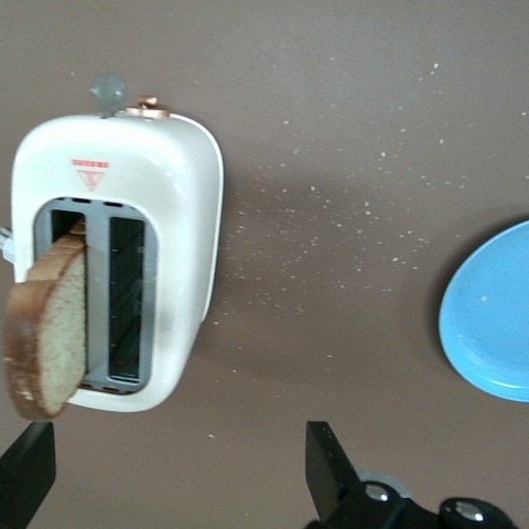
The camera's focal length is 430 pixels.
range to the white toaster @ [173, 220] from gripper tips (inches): 6
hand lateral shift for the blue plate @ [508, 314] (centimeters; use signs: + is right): 31
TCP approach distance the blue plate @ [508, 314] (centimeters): 26
